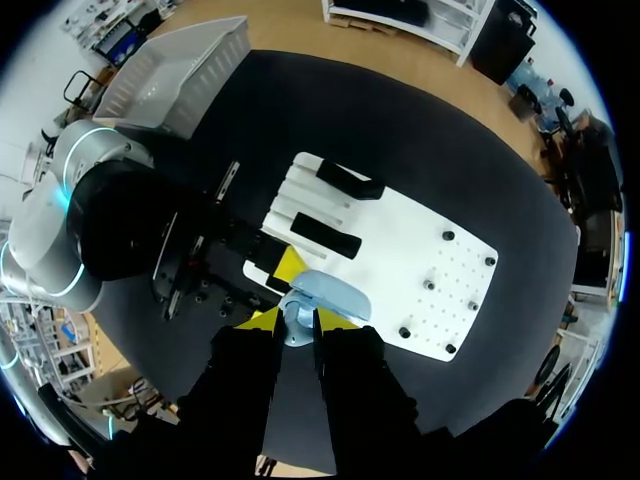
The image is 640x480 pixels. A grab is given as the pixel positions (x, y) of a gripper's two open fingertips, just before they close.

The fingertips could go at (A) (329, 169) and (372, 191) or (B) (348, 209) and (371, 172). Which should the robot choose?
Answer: B

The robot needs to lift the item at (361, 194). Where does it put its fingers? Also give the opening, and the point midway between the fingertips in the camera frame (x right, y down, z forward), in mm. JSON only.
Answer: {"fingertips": [[339, 202], [356, 168]], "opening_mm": 42, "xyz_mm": [44, -51, 217]}

